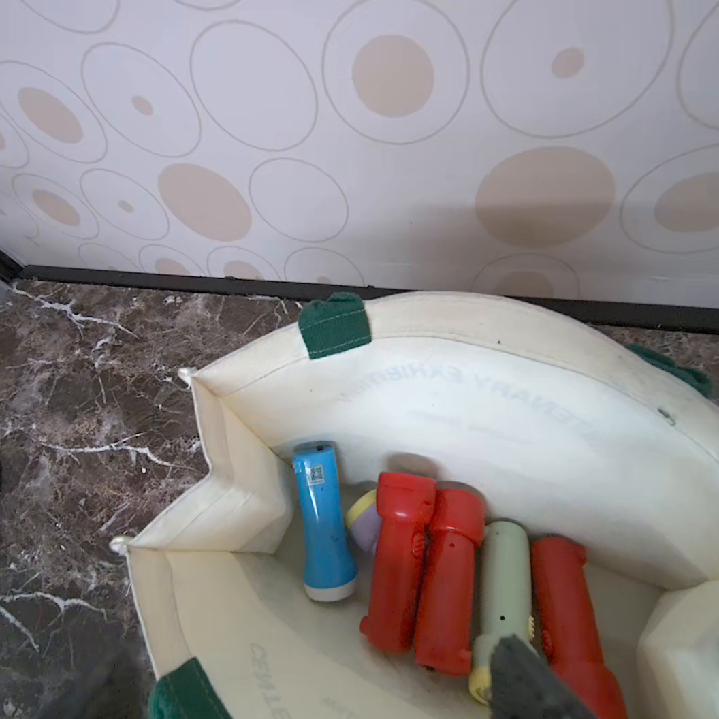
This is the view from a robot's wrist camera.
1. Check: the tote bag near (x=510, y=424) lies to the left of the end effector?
No.
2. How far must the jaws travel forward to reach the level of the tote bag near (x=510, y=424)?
188 millimetres.
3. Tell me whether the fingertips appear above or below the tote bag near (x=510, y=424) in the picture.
Below.
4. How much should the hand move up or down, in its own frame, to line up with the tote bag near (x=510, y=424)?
49 millimetres down.
